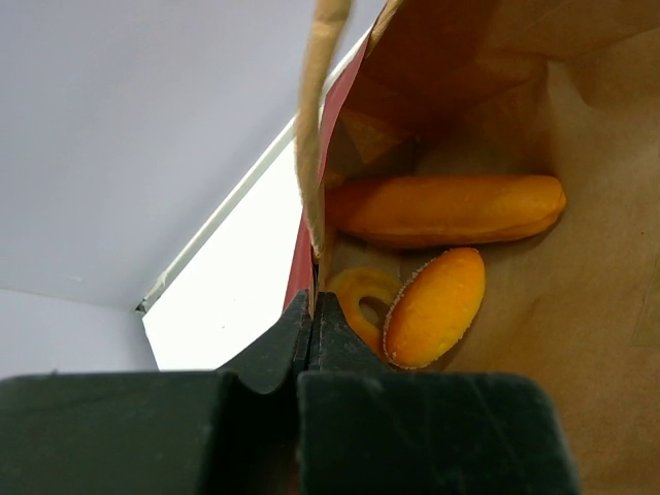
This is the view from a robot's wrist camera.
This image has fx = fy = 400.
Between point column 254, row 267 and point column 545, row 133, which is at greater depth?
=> point column 254, row 267
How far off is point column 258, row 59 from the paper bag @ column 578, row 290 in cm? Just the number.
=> 43.6
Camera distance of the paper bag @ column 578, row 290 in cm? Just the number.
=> 29.0
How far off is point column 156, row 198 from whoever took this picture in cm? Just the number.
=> 55.6
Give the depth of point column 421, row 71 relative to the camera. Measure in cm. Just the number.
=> 30.4
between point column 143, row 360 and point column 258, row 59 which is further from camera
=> point column 143, row 360
